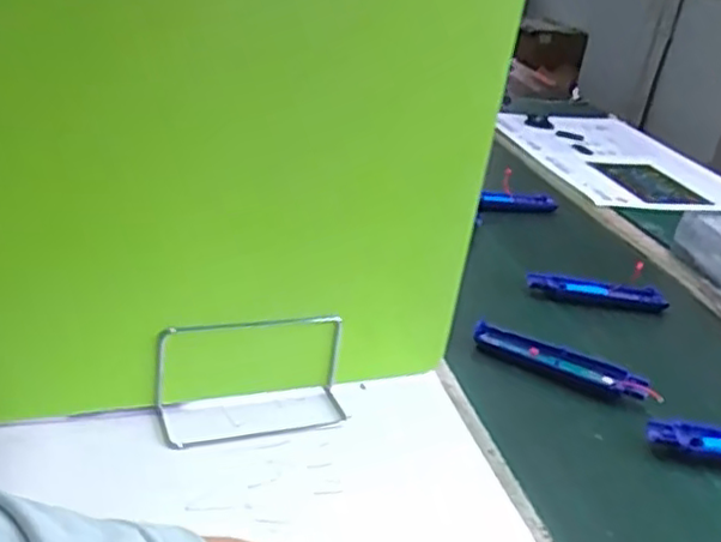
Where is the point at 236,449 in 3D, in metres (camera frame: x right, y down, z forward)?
(-0.097, 0.139, 0.599)

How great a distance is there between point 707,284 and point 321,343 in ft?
1.910

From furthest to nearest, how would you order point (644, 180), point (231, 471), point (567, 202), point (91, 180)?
point (644, 180) → point (567, 202) → point (231, 471) → point (91, 180)

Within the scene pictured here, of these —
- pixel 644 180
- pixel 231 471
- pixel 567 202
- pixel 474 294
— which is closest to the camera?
pixel 231 471

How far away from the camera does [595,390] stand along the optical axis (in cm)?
74.0

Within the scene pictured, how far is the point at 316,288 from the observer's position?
0.603 metres

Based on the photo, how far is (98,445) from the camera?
0.590 m

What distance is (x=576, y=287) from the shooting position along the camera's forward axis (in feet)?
3.056

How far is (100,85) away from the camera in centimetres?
36.8

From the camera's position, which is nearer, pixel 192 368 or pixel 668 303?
pixel 192 368

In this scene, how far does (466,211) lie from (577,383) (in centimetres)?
27.3

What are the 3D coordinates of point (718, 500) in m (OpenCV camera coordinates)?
(0.292, 0.187, 0.627)

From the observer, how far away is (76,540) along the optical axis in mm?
248

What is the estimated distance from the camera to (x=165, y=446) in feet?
1.934

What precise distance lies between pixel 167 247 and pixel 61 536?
11.93 inches

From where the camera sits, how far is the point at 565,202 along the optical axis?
1252 mm

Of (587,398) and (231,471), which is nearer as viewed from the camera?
(231,471)

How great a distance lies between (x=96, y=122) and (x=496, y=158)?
3.709 feet

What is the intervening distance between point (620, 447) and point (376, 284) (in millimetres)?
265

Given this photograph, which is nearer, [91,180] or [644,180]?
[91,180]

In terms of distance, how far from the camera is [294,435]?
0.615m

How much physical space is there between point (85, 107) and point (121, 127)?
0.021 m

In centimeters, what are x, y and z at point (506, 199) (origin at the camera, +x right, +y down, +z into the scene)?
(22.9, -11.2, 121.0)
